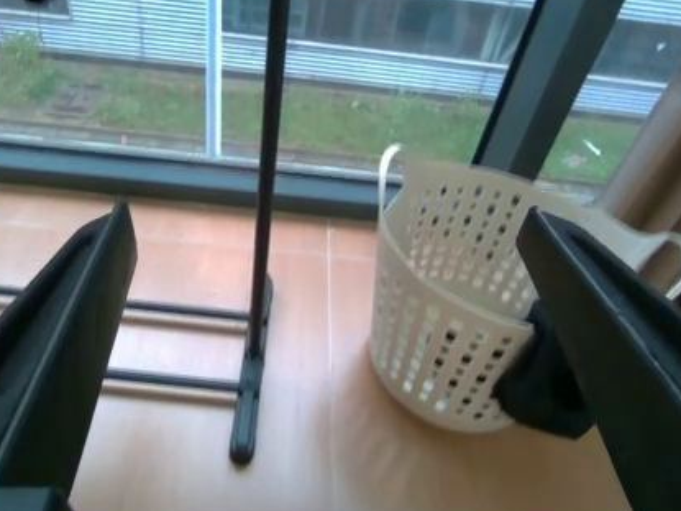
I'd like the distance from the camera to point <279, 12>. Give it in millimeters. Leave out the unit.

605

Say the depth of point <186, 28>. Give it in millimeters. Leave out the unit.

1169

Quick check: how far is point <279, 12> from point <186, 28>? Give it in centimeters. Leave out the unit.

67

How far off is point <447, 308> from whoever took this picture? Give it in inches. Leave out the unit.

30

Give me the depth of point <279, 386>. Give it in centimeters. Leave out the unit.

94

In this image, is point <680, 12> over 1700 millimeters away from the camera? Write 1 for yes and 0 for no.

0

